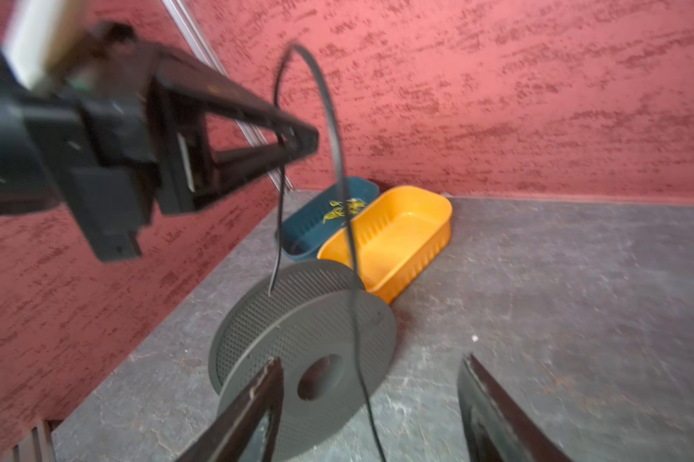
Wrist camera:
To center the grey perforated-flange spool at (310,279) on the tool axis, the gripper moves 0.061 m to the left and 0.100 m down.
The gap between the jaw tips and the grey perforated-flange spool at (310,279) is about 0.213 m.
